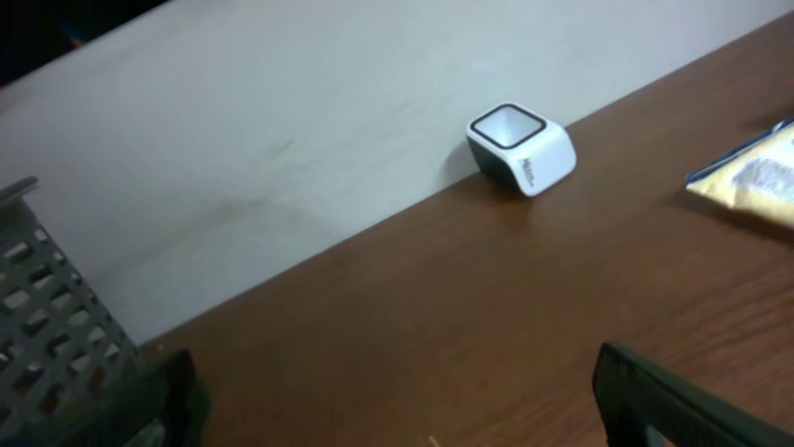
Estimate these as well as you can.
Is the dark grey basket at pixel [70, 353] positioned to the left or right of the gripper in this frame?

left

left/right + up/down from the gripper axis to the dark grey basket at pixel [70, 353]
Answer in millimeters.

270mm left; 166mm down

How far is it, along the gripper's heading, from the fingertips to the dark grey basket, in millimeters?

175mm

